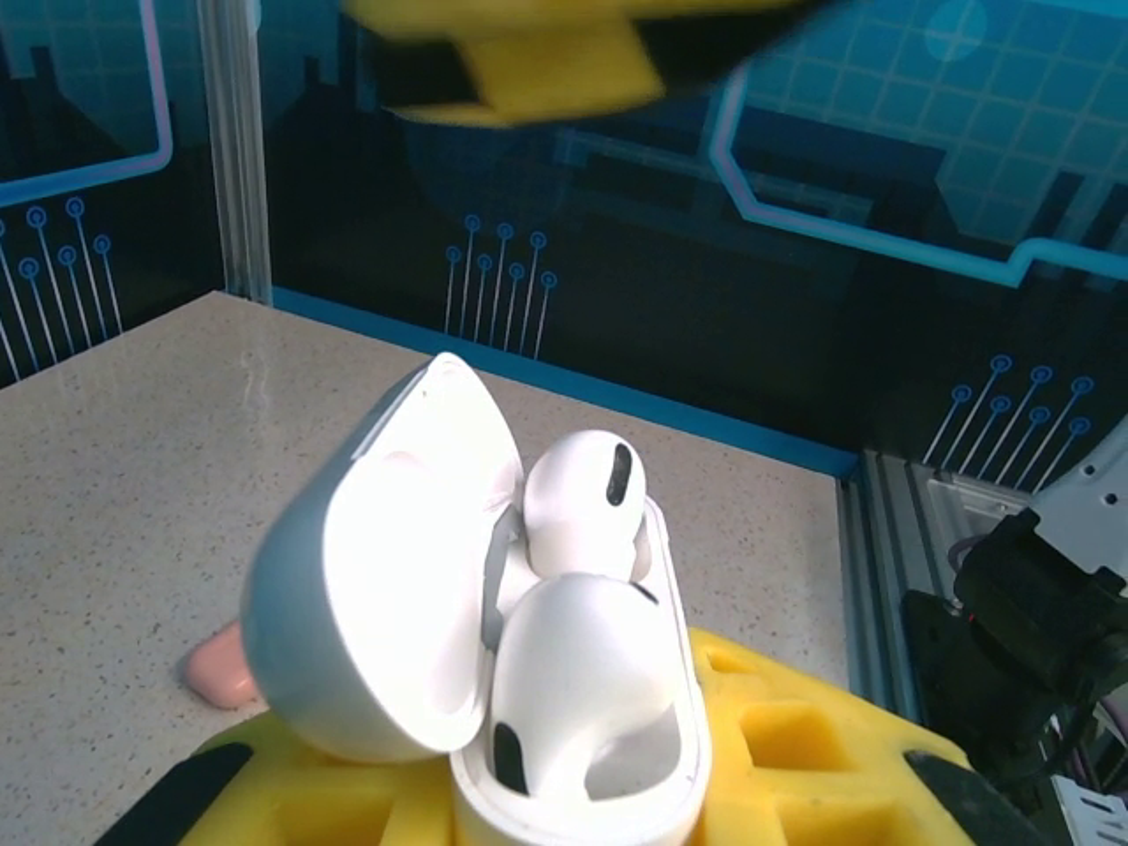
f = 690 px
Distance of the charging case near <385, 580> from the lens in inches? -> Around 2.0 inches.
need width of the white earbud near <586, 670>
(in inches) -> Looks like 0.6 inches.
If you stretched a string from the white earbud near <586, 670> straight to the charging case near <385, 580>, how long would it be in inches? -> 0.6 inches or so.
